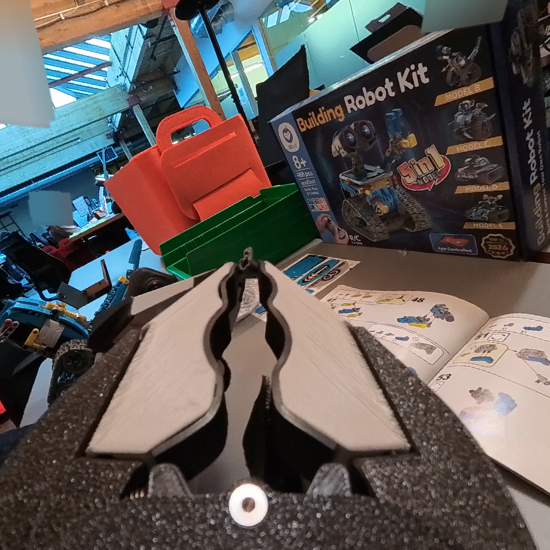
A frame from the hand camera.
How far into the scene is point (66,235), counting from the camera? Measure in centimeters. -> Estimated at 297.6 cm.
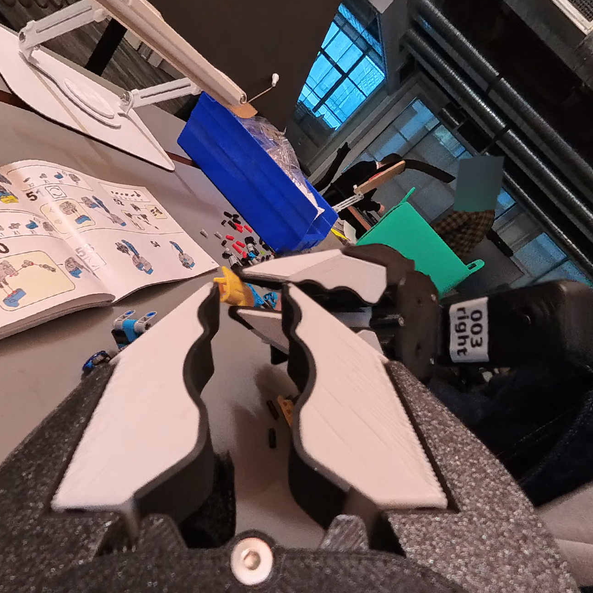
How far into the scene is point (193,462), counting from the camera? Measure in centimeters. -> Estimated at 6.5 cm.
